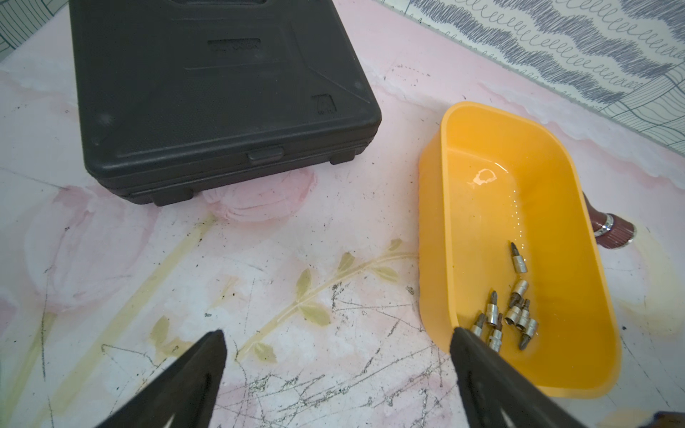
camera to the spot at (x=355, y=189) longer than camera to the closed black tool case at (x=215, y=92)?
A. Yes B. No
A.
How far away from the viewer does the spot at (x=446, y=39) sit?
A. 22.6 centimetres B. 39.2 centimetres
B.
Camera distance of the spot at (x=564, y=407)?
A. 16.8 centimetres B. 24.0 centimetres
B.
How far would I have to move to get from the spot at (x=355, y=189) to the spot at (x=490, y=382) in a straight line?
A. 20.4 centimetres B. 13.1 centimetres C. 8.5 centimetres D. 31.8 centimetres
A.
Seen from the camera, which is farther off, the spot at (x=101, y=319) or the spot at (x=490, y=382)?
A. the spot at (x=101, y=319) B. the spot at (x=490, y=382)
A.
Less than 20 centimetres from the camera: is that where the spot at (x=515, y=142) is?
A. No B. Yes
A.
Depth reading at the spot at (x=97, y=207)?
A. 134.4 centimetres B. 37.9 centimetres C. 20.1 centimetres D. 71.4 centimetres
C.
